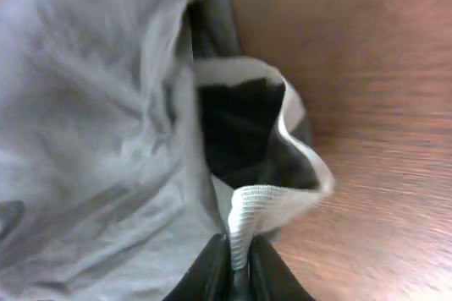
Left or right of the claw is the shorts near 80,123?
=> It's left for the shorts near 80,123.
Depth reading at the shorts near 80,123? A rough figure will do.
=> Depth: 212 mm.
